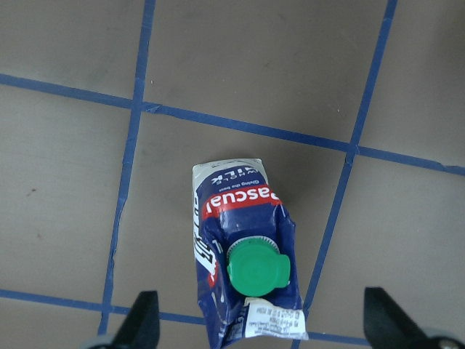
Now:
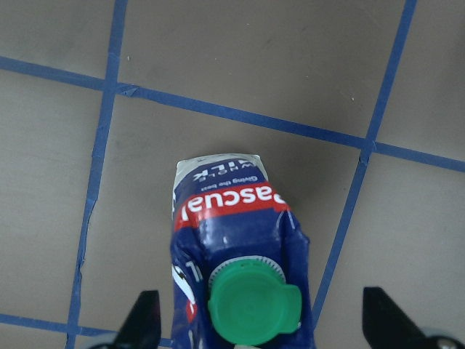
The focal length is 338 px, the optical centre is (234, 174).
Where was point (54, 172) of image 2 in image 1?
[91, 177]
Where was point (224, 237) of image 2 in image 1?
[237, 223]
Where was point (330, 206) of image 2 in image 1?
[321, 201]
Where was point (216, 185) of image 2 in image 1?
[230, 187]
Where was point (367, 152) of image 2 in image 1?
[351, 154]
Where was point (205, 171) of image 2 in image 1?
[220, 176]
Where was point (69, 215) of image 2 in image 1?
[103, 212]
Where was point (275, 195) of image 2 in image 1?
[272, 194]
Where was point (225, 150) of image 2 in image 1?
[232, 156]
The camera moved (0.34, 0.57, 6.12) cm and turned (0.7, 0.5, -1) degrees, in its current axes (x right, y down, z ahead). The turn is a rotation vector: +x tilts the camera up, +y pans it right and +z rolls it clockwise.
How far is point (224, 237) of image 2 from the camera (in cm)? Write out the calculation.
Same point in image 1: (237, 223)
Lens distortion: small
Without the rotation = (237, 223) rotated by (-0.7, -0.5, 1) degrees = (233, 227)
Disparity in y = 227 − 237 = -10 px
Pixels from centre = 227 − 174 = 53 px
Depth = (focal length × move down − pixels from centre × move ahead) ÷ disparity = (338 × 0.57 − 53 × 6.12) ÷ (-10) = (192.66 − 324.36) ÷ (-10) = -131.7 ÷ (-10) = 13.2 cm
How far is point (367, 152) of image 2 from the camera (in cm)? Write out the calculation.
Same point in image 1: (351, 154)
Lens distortion: small
Without the rotation = (351, 154) rotated by (-0.7, -0.5, 1) degrees = (348, 160)
Disparity in x = 348 − 367 = -19 px
Pixels from centre = 348 − 234 = 114 px
Depth = (focal length × move right − pixels from centre × move ahead) ÷ disparity = (338 × 0.34 − 114 × 6.12) ÷ (-19) = (114.92 − 697.68) ÷ (-19) = -582.76 ÷ (-19) = 30.7 cm
